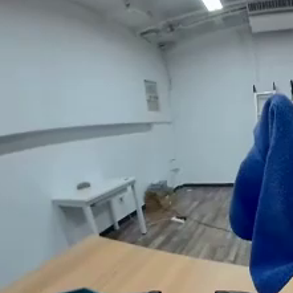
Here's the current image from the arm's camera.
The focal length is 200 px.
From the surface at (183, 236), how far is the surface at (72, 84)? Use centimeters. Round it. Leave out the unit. 233
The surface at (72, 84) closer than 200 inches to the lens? yep
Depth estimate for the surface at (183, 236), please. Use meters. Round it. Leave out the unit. 2.27
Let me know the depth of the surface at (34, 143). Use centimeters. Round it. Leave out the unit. 215
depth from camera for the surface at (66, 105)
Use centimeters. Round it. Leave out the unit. 246
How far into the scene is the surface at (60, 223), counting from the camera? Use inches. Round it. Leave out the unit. 88
